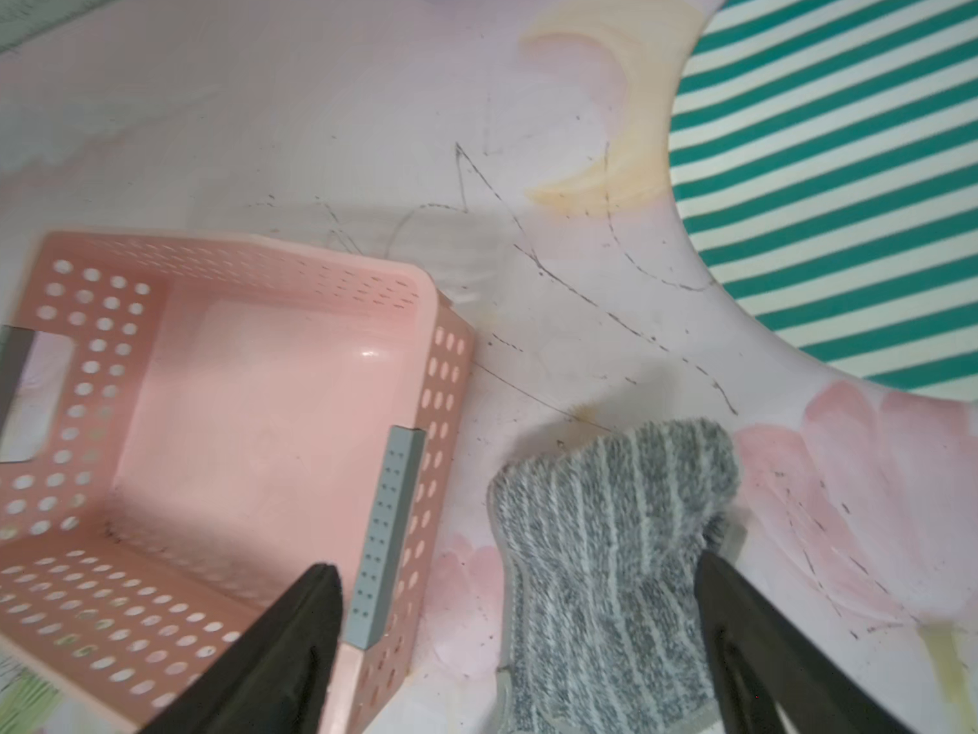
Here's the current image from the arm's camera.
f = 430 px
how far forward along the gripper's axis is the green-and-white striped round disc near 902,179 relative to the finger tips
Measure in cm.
approximately 16.8cm
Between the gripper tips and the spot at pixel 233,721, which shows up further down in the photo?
the spot at pixel 233,721
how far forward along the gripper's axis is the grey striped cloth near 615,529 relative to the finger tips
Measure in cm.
approximately 6.8cm
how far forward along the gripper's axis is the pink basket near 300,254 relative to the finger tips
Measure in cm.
approximately 14.6cm
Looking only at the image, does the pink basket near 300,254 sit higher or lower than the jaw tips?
higher
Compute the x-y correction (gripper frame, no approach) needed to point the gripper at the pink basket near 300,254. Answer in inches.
4.2in left; 1.1in up
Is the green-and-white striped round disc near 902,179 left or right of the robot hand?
right
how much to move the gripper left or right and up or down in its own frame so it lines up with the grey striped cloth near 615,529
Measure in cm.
4.3cm right; 6.1cm down
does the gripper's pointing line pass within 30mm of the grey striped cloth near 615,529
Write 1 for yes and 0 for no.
0
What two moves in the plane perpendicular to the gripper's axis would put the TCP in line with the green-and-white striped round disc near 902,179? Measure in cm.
19.6cm right; 5.7cm up
